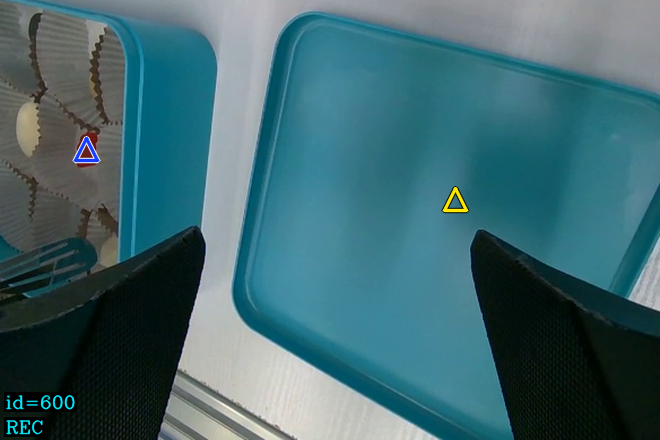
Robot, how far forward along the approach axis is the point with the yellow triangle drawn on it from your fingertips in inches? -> About 1.9 in, forward only.
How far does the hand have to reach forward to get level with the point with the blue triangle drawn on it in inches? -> The point with the blue triangle drawn on it: 5.1 in.
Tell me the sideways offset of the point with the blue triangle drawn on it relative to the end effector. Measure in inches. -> 6.9 in to the left, more or less.
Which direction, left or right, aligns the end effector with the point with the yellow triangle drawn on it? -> Right for the point with the yellow triangle drawn on it.
